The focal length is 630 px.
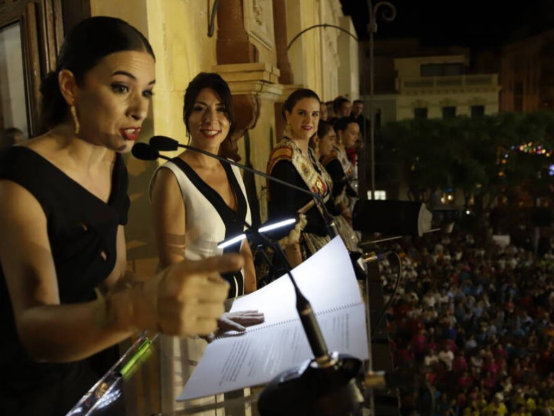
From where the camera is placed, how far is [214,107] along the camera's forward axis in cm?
222

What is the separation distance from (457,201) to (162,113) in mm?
31246

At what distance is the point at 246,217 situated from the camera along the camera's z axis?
7.23 ft

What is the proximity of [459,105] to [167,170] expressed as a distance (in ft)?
115

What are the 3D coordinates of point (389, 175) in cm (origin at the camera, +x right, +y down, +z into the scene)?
(518, -151, 2943)

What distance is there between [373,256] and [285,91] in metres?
4.13

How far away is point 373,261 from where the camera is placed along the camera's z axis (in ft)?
6.37

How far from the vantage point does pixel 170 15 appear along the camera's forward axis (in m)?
3.00

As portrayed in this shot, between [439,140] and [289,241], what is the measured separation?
1027 inches

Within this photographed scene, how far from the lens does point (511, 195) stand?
92.8 ft

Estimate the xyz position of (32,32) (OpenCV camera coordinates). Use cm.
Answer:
(-98, -70, 246)

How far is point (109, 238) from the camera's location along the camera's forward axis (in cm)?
115

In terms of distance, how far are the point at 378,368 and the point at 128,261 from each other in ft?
5.74

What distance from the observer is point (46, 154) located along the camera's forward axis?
41.7 inches

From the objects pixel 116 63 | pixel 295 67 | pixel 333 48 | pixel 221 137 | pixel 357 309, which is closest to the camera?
pixel 116 63

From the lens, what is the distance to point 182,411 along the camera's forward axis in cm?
122

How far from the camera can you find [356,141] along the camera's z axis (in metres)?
6.31

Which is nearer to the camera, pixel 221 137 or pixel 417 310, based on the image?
pixel 221 137

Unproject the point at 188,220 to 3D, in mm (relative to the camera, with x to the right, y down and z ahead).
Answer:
(-284, 39, 1997)

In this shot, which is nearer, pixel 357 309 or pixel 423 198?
pixel 357 309

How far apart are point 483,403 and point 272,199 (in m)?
5.46

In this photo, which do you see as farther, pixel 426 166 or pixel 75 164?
pixel 426 166

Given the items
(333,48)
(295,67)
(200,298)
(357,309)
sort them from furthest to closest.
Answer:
(333,48)
(295,67)
(357,309)
(200,298)
